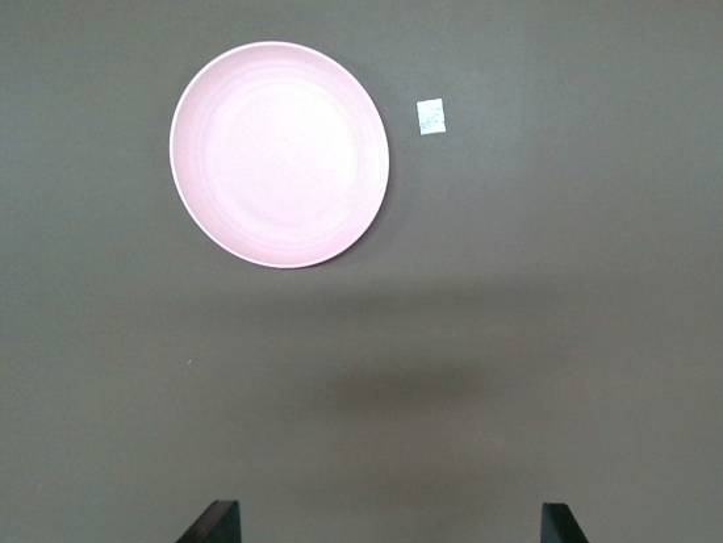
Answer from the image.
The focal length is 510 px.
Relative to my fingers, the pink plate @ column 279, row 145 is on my left.
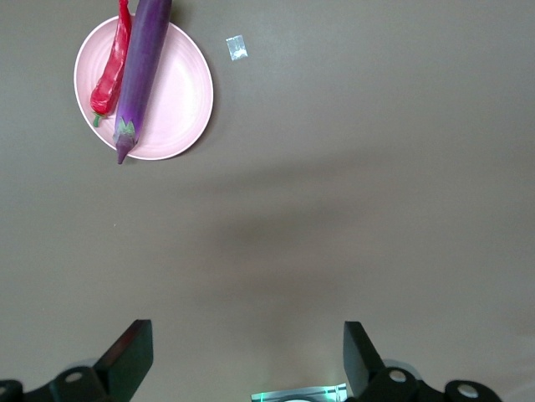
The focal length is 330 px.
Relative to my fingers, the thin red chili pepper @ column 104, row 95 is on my left.
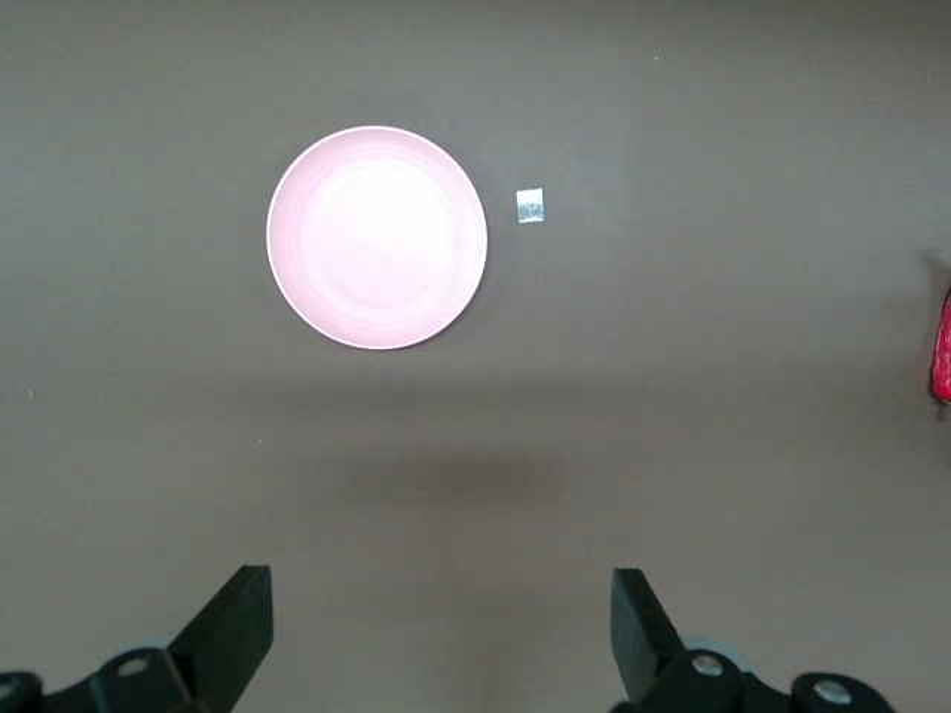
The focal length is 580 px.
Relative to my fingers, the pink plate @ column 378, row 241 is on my left.
